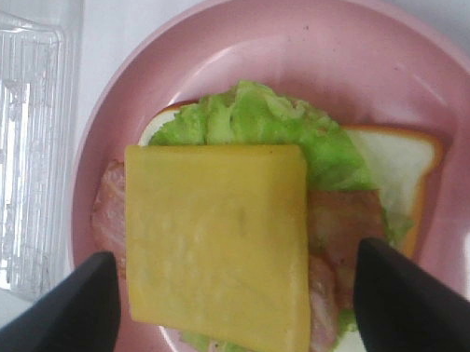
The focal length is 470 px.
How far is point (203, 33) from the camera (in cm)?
20.2
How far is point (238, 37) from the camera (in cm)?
20.1
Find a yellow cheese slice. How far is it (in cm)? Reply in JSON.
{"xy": [218, 253], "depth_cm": 18.1}
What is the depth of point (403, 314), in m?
0.091
